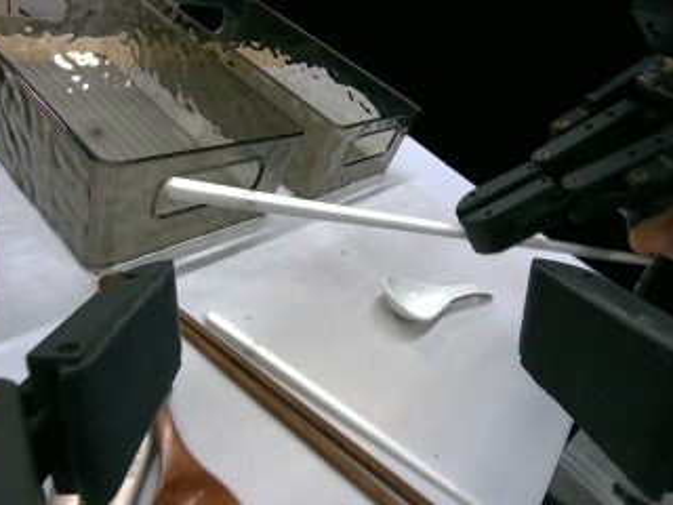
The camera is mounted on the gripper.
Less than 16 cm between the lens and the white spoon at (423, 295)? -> no
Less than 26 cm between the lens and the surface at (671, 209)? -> yes
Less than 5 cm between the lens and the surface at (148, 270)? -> no
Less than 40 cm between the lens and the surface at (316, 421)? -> yes
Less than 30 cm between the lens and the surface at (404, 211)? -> no
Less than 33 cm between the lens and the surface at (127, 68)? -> no
